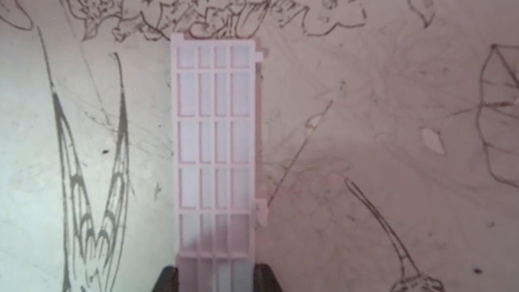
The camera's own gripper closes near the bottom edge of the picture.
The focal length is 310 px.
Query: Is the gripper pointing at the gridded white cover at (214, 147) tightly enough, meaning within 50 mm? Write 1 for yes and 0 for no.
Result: 1
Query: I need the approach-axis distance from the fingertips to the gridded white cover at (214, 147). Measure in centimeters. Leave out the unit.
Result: 1.6
